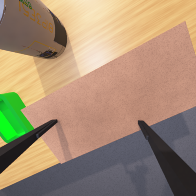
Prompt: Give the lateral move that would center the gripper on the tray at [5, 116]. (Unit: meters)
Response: left by 0.208 m

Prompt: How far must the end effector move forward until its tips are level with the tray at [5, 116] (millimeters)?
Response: 77 mm

